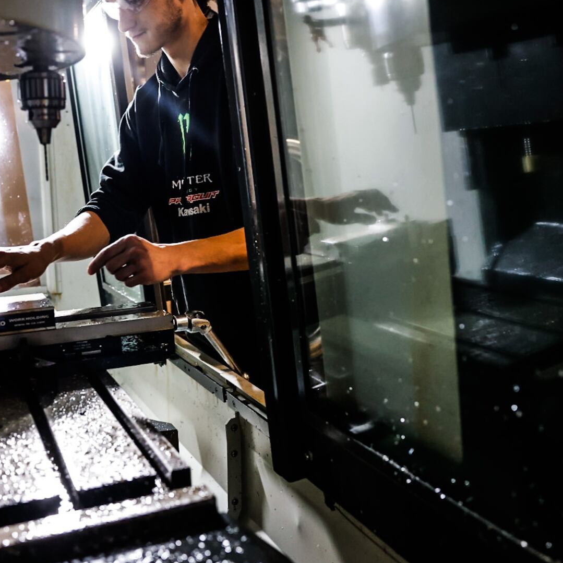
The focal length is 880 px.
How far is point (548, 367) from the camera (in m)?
0.836
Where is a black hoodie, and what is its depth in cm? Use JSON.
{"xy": [184, 184], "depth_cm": 157.4}
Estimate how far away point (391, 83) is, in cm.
94.3
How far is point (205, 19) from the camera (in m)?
1.589
